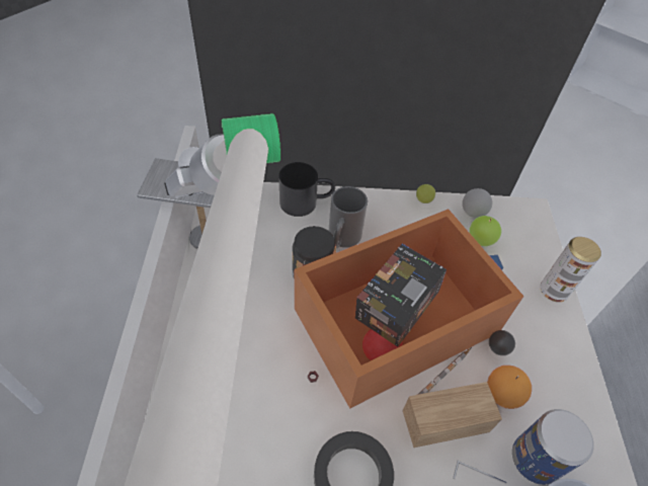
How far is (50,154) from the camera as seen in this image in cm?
205.1

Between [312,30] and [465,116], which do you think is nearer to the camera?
[312,30]

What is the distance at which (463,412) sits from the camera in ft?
2.472

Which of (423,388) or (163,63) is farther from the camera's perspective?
(163,63)

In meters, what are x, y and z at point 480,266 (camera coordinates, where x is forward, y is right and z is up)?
(0.865, 0.260, -0.040)

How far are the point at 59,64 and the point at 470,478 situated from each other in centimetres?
248.7

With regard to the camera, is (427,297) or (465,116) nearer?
(427,297)

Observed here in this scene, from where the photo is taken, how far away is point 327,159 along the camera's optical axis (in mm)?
1269

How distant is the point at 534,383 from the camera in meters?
0.850

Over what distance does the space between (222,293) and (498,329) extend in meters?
0.673

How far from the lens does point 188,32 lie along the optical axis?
262.8cm

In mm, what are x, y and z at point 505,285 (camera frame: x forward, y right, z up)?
(821, 287, -66)

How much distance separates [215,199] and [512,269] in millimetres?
714

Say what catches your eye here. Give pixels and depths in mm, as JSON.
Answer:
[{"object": "ball", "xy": [425, 193], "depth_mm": 1052}, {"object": "pencil", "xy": [444, 373], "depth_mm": 844}, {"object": "block", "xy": [451, 414], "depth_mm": 751}, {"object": "box", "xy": [399, 294], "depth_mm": 777}]

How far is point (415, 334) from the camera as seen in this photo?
0.890 m

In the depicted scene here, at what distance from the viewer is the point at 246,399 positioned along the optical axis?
809 millimetres

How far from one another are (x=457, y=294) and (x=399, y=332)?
22.7 cm

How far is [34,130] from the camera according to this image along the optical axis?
2.132m
